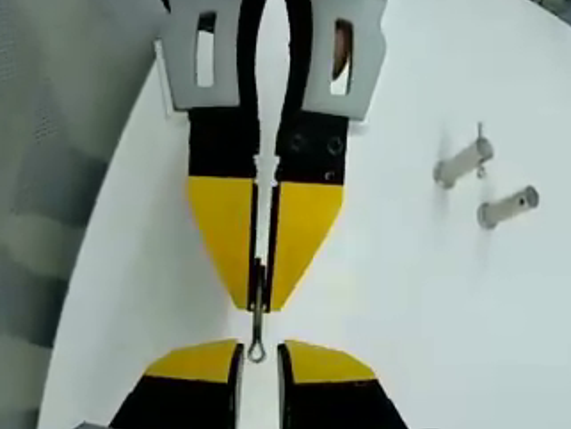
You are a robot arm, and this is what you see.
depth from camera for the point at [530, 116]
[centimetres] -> I'd estimate 37.6 cm.
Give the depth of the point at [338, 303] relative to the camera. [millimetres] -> I'd estimate 279 mm.
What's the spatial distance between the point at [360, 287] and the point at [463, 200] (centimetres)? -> Around 13.2 cm, point to point.
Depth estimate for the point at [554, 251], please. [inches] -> 13.0 in, roughly.
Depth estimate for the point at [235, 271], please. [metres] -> That's 0.120 m.
